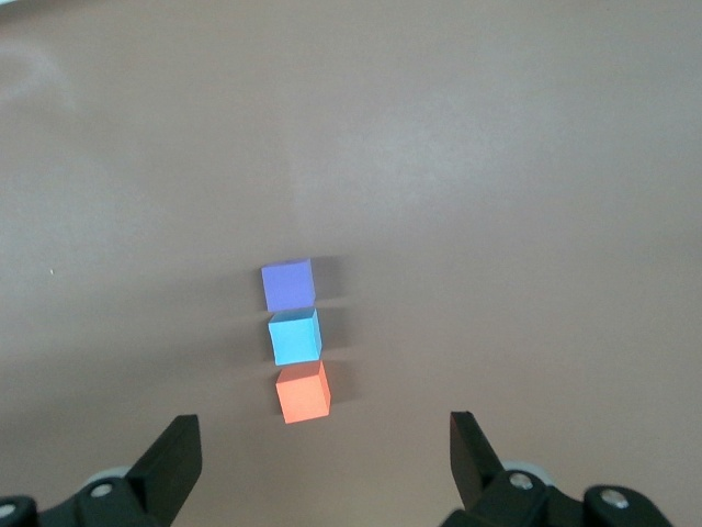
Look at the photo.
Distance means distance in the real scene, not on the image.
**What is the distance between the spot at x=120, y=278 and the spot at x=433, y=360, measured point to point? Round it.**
Approximately 19 inches.

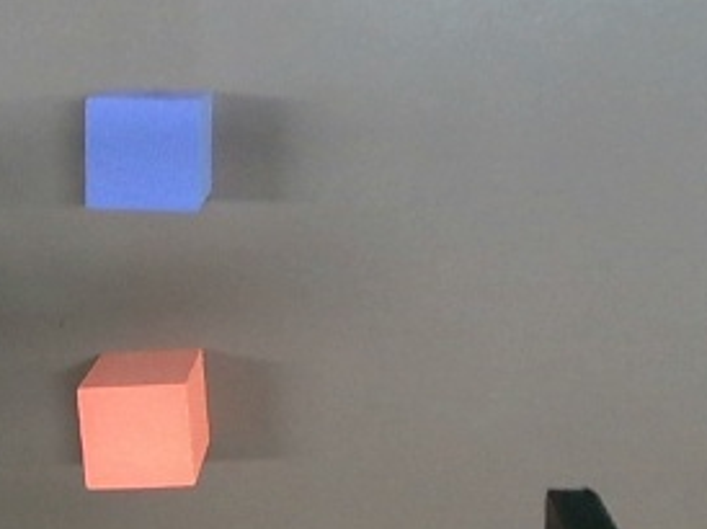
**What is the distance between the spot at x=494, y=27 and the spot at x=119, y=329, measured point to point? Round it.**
Approximately 11 inches.

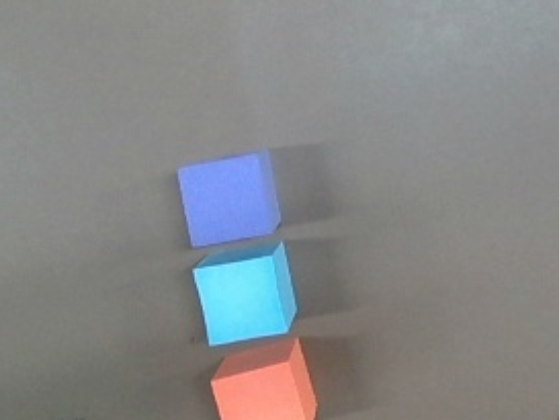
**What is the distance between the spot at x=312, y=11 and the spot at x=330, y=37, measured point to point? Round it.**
Approximately 1 inch.

